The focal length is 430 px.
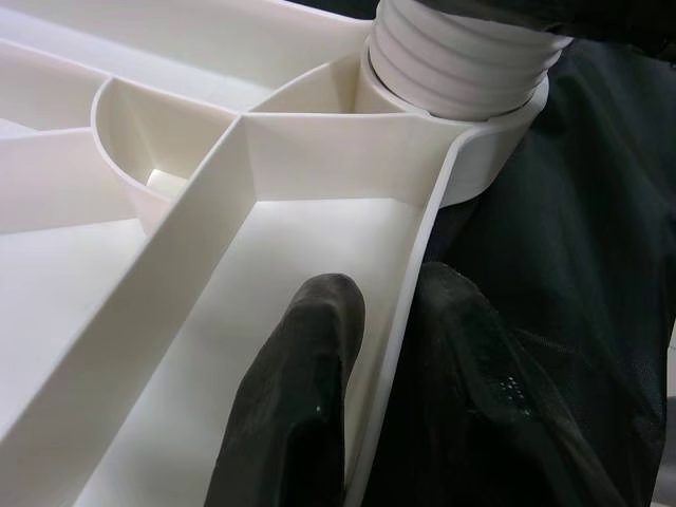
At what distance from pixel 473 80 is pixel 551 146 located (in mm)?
89

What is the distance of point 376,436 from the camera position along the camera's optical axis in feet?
0.228

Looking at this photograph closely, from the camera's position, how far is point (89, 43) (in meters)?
0.194

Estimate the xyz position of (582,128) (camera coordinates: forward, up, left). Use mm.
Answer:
(190, 55, -106)

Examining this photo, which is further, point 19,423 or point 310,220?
point 310,220

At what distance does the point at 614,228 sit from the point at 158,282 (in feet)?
0.521

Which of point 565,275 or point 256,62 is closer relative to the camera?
point 565,275

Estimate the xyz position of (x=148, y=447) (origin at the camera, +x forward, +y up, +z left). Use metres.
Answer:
(0.108, -0.048, 0.048)

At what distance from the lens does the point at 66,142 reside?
12.1 cm

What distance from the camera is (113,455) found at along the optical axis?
0.106 meters

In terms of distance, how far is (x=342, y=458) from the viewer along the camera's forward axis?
0.205 ft

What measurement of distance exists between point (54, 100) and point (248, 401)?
14.1 centimetres

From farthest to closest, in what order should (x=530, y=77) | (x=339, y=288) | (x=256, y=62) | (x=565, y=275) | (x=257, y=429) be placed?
1. (x=256, y=62)
2. (x=565, y=275)
3. (x=530, y=77)
4. (x=339, y=288)
5. (x=257, y=429)

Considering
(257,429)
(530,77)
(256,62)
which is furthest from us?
(256,62)

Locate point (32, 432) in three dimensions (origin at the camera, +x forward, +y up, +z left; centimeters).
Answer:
(8.0, -3.3, 5.7)

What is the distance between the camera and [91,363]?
91mm

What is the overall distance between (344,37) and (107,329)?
5.09 inches

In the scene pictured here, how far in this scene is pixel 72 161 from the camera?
125 millimetres

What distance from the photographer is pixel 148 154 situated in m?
0.143

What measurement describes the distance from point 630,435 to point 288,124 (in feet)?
0.431

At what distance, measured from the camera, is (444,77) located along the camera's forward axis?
0.114 meters

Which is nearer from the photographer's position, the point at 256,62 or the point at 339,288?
the point at 339,288

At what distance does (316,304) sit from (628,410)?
107 mm
